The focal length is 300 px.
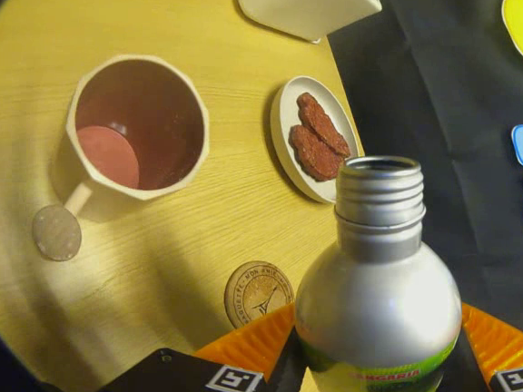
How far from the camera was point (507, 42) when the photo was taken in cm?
41.4

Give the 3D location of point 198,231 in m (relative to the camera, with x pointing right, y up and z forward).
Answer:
(-0.059, -0.036, 0.269)

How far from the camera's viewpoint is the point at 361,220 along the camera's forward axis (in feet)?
0.274

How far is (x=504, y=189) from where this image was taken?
512 millimetres

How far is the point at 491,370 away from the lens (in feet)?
0.192

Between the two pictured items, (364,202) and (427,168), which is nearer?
(364,202)

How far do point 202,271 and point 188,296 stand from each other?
3.0 centimetres

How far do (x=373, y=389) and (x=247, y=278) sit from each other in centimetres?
19.5

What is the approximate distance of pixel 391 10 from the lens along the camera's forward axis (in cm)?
55.2

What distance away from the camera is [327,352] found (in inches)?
3.61

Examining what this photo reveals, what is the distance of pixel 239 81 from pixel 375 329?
1.234ft

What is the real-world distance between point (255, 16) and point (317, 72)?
212 mm

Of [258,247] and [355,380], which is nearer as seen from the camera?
[355,380]

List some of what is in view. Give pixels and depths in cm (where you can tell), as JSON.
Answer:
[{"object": "small white plate", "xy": [288, 117]}, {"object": "small round grey disc", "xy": [57, 231]}, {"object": "silver metal bottle", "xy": [377, 285], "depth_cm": 8.4}, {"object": "cream cup", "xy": [137, 125]}, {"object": "wooden table", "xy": [66, 12]}, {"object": "round cork coaster", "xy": [258, 293], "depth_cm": 27.5}]

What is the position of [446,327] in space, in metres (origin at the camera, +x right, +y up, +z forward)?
(0.058, -0.054, 0.079)

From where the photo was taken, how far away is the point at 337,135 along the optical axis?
18.87 inches

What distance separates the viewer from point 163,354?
9.1cm

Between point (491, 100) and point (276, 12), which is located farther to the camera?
point (491, 100)
